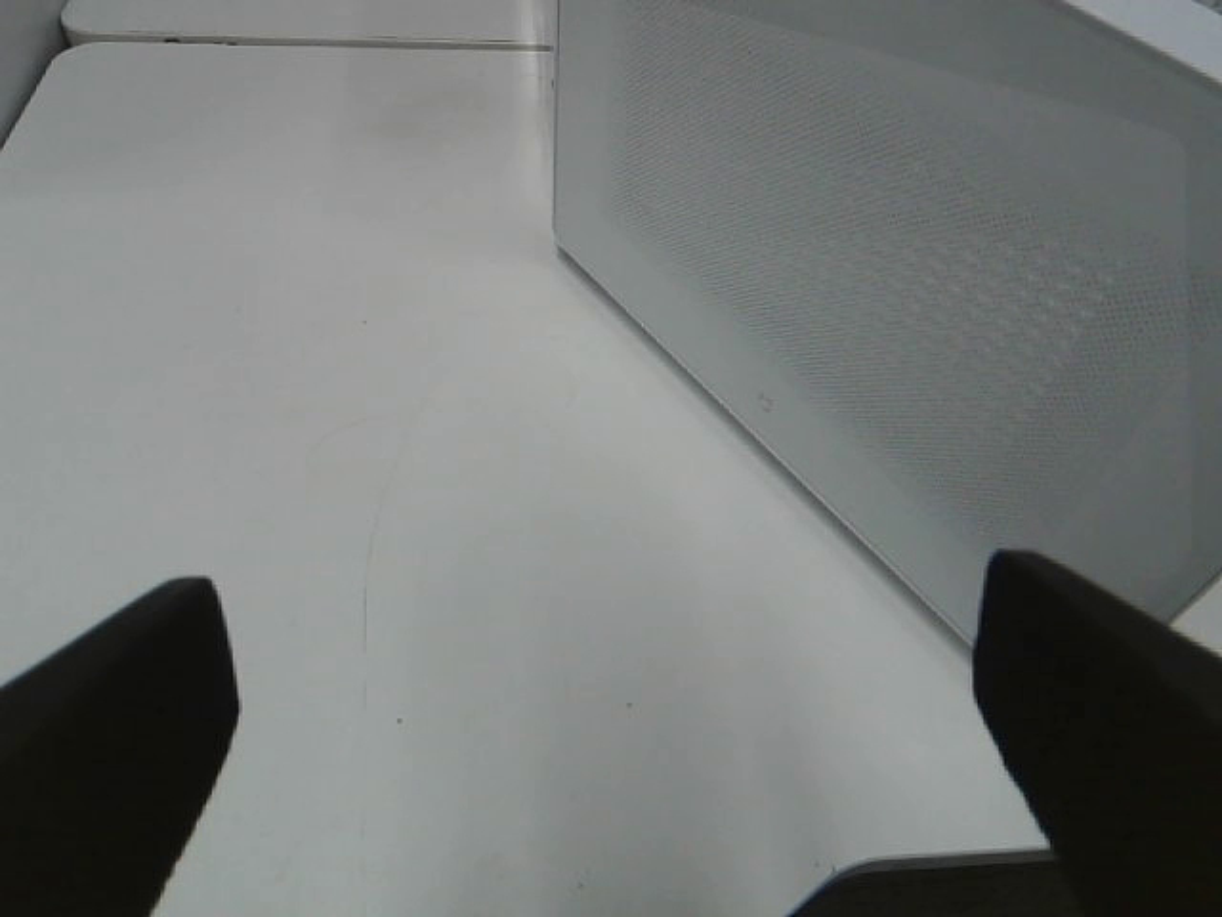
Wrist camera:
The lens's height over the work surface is 36.7cm.
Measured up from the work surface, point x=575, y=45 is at 13.9cm.
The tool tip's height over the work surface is 25.5cm.
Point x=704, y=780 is 0.0cm above the work surface.
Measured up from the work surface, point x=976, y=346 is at 14.2cm.
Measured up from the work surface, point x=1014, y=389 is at 13.8cm.
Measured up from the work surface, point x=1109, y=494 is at 12.8cm.
